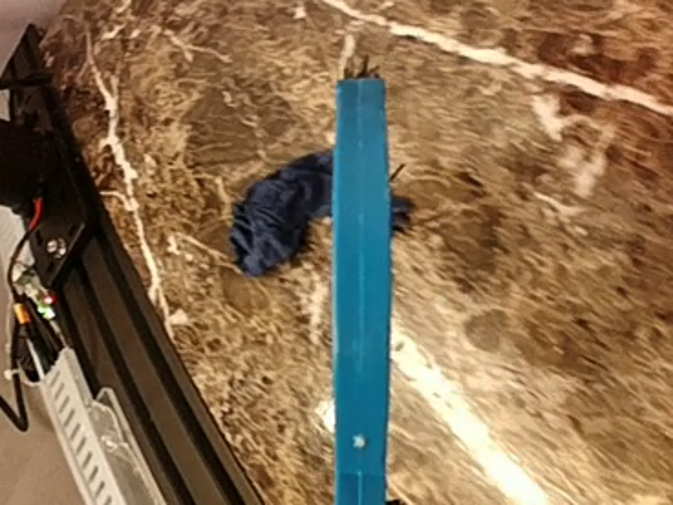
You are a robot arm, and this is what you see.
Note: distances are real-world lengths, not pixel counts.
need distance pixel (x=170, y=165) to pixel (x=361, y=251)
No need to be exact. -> My estimate is 0.29 m.
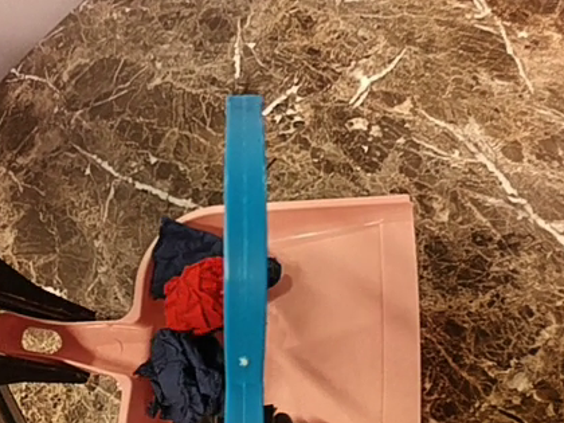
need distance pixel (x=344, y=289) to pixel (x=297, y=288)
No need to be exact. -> My estimate is 0.02 m.
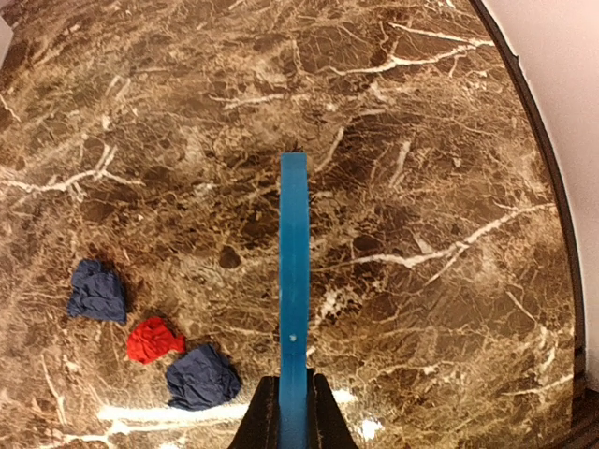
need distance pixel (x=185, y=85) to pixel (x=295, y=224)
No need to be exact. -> My estimate is 0.22 m.
